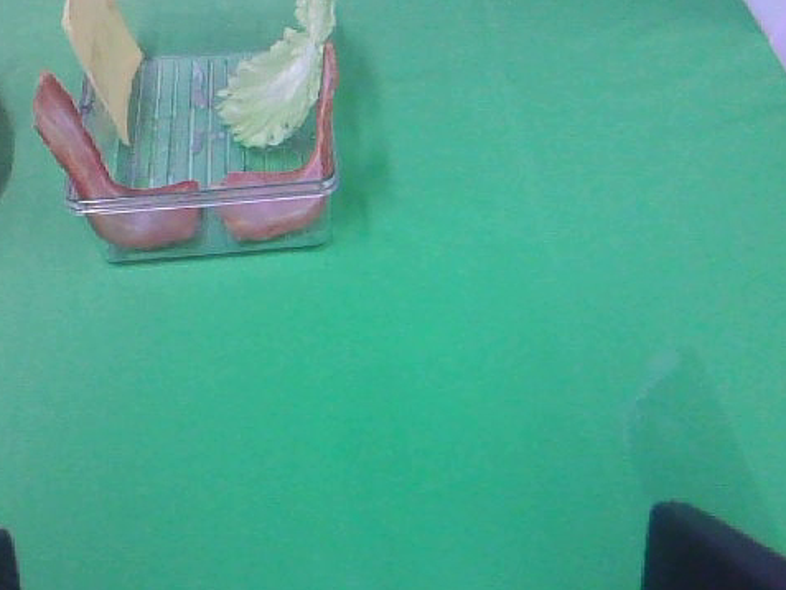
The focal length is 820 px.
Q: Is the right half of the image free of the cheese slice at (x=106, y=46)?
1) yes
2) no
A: 1
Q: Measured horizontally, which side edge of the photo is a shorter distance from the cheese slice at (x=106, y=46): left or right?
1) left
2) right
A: 1
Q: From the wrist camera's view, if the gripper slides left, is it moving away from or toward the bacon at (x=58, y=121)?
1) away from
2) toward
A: 2
